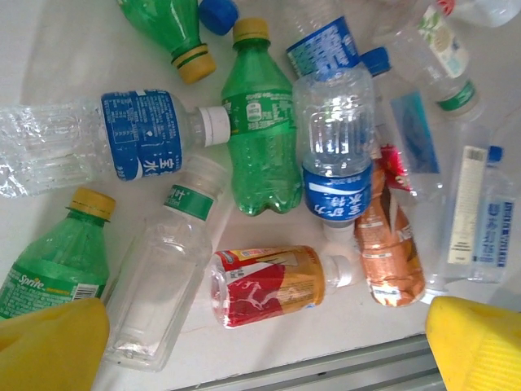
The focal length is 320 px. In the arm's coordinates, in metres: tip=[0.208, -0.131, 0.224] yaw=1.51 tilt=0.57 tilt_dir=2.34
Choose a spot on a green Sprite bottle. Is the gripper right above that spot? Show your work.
Green Sprite bottle: at (168, 20)
Spot straight below the gripper: (181, 234)
Gap right in the image ≈ -0.005 m
Gap up in the image ≈ 0.156 m
Image right, in the arm's axes = (cos(yaw), sin(yaw)) = (cos(1.51), sin(1.51)) = (0.061, 0.998)
Image up, in the arm's axes = (-sin(yaw), cos(yaw)) = (-0.998, 0.061)
Move = gap right · image right + gap up · image up = -0.005 · (0.061, 0.998) + 0.156 · (-0.998, 0.061) = (-0.156, 0.005) m
Target = tip + move = (0.208, -0.131) + (-0.156, 0.005) = (0.052, -0.126) m
Length of the move = √((-0.156)² + 0.005²) = 0.156 m
Lined up (within 0.02 m)? 0.156 ≥ 0.02, so no
